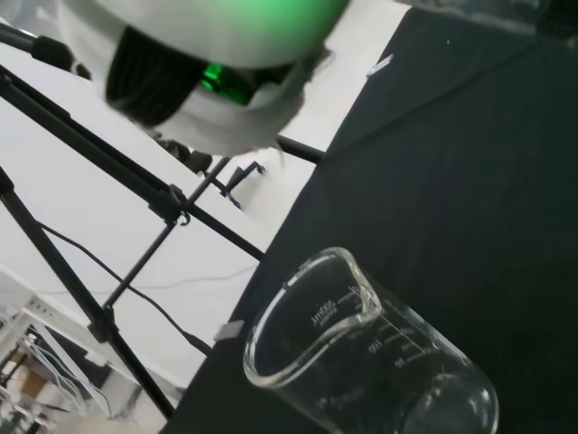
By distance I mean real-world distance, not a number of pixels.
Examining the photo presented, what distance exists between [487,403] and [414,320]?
0.05m

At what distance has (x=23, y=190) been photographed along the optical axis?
2.21 metres

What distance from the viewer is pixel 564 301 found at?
0.26 m

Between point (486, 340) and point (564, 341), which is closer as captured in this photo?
point (564, 341)

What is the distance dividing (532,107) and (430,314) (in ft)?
0.57

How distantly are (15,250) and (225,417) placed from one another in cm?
243.3

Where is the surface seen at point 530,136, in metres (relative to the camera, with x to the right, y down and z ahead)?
(0.158, -0.054, 0.369)

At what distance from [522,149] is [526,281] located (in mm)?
117

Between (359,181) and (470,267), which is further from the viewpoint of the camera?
(359,181)

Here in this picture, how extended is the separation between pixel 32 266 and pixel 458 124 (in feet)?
8.26

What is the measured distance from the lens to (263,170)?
501.6 centimetres

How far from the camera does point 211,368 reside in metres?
0.52

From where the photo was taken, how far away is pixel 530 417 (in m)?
0.23

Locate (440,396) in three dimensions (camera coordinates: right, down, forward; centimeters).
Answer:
(6.7, 8.1, 25.2)

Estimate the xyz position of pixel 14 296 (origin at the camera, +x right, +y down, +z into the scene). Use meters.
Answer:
(-1.299, 0.368, 2.617)

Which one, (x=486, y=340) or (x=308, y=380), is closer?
(x=308, y=380)

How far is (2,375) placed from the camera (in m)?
3.01

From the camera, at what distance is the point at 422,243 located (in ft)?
1.26

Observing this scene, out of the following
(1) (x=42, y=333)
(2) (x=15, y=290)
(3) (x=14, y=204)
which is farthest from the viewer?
(1) (x=42, y=333)

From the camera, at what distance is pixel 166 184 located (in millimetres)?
950

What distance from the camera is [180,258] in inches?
101.12

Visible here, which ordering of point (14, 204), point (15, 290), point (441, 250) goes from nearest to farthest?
point (441, 250), point (14, 204), point (15, 290)

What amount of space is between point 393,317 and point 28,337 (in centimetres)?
298.8
